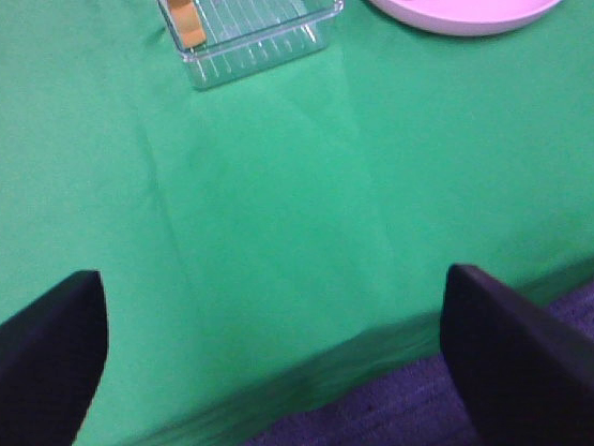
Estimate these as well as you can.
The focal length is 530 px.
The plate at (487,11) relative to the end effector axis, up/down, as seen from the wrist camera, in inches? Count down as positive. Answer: -1.3
